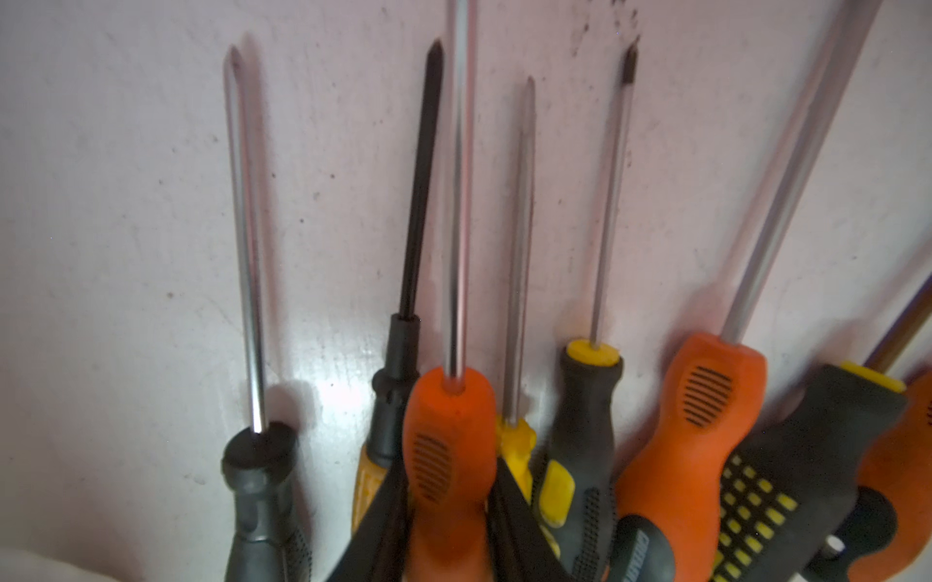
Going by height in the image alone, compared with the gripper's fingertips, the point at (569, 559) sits lower.
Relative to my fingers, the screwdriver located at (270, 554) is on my left.
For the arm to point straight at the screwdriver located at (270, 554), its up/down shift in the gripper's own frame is 1.1 in down.
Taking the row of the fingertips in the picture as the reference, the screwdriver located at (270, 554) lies below it.
